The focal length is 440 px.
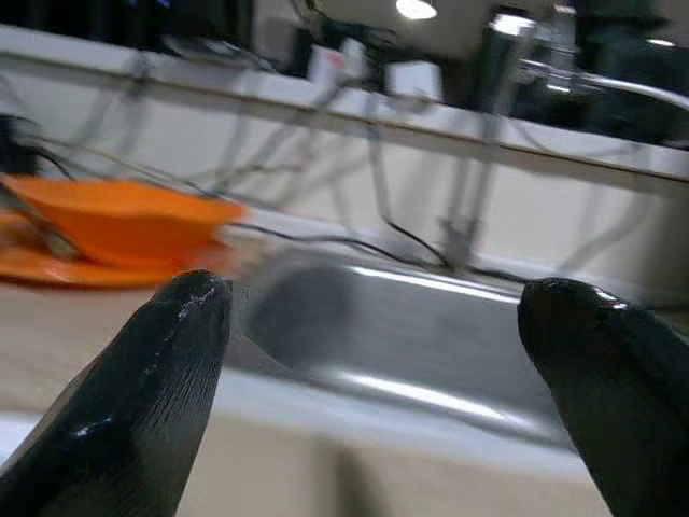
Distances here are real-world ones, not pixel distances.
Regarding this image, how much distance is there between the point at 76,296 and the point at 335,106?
0.459 m

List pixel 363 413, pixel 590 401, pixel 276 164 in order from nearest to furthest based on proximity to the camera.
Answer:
pixel 590 401 → pixel 363 413 → pixel 276 164

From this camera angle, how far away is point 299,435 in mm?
181

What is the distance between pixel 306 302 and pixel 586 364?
0.488 metres

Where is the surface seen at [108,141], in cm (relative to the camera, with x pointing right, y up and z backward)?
(-38.2, 17.9, -69.3)

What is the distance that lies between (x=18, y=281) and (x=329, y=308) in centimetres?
35.5

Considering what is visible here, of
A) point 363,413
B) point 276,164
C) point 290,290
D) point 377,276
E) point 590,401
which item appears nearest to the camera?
point 590,401

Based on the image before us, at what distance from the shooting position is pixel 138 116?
68.3 centimetres

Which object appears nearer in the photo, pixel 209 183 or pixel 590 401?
pixel 590 401

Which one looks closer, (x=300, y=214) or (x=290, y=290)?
(x=290, y=290)

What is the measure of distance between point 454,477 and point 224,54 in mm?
621

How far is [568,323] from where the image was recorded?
0.083 meters

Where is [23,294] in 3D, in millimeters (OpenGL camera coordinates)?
(-208, -27, -277)

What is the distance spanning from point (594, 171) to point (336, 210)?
40.0 cm

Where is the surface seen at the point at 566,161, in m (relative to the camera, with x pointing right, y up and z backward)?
(0.336, 0.139, -0.652)

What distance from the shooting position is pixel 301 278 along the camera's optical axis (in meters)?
0.544

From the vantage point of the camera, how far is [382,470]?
16.8cm

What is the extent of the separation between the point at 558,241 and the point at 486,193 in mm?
164

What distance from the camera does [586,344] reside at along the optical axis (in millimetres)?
77

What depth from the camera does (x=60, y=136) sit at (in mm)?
697

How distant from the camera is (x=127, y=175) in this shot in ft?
2.272

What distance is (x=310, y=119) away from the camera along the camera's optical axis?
66.6cm

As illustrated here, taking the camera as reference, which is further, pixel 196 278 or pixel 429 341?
pixel 429 341
